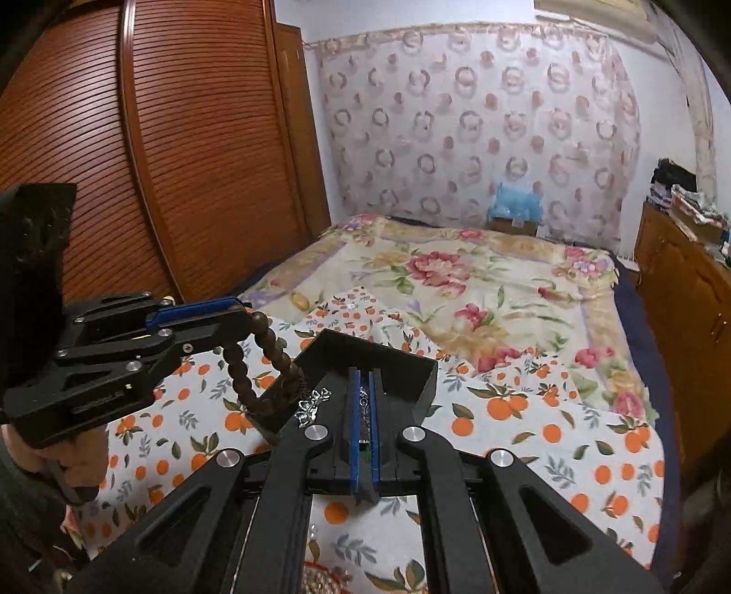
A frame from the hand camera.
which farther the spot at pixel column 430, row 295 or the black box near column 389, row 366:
the spot at pixel column 430, row 295
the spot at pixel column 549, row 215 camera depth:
60.0 inches
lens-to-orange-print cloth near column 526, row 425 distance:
8.8 inches
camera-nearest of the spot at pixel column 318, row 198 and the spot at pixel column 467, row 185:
the spot at pixel column 467, row 185
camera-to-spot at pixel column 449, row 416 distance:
9.9 inches
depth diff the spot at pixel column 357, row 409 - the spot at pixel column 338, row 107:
-65.6 inches
